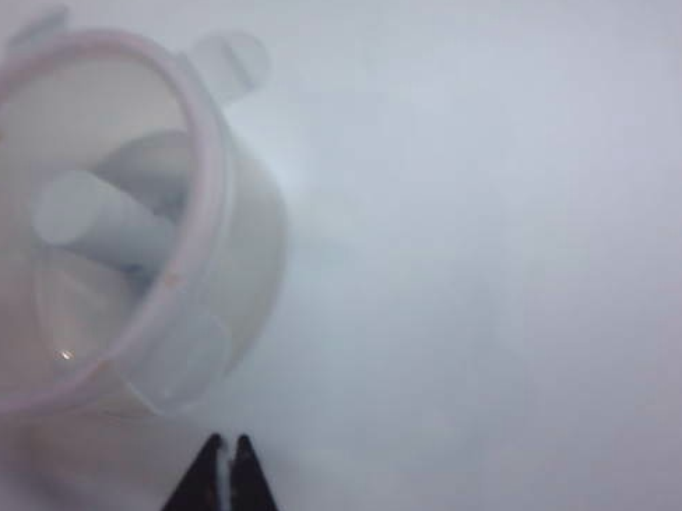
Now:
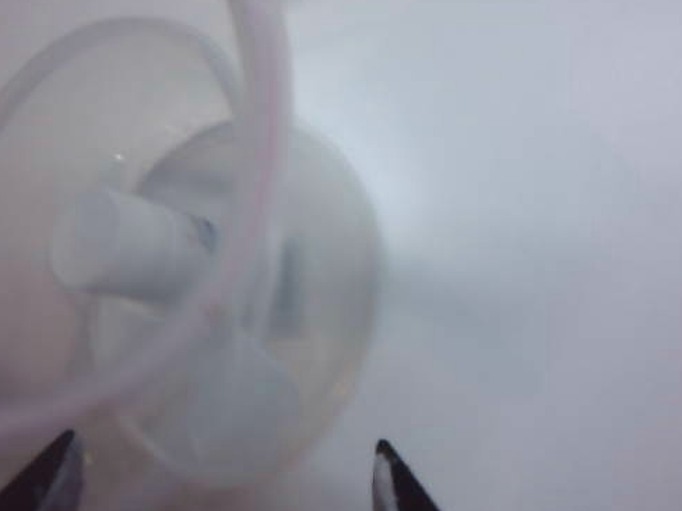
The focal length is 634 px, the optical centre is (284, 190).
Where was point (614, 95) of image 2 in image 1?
[414, 154]
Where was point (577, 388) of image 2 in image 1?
[399, 341]
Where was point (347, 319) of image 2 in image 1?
[243, 314]
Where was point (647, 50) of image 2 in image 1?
[433, 126]
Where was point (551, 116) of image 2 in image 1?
[378, 167]
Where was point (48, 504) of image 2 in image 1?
on the gripper
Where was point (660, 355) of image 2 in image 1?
[445, 313]
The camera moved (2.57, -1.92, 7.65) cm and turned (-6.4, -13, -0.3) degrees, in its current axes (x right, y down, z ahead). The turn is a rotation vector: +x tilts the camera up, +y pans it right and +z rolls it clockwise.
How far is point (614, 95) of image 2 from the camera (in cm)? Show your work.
Match in image 1: (414, 154)
Lens distortion: small
Without the rotation = (414, 154) rotated by (6.4, 13, 0.3) degrees = (578, 77)
Disparity in x = 578 - 614 = -36 px
Pixels from centre = 578 - 284 = 294 px
Depth = (focal length * move right - pixels from centre * move ahead) / disparity = (634 * 2.57 - 294 * 7.65) / (-36) = (1629.38 - 2249.1) / (-36) = -619.72 / (-36) = 17.2 cm
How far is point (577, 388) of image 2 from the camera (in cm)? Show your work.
Match in image 1: (399, 341)
Lens distortion: small
Without the rotation = (399, 341) rotated by (6.4, 13, 0.3) degrees = (552, 276)
Disparity in y = 276 - 388 = -112 px
Pixels from centre = 276 - 190 = 86 px
Depth = (focal length * move down - pixels from centre * move ahead) / disparity = (634 * (-1.92) - 86 * 7.65) / (-112) = (-1217.28 - 657.9) / (-112) = -1875.18 / (-112) = 16.7 cm
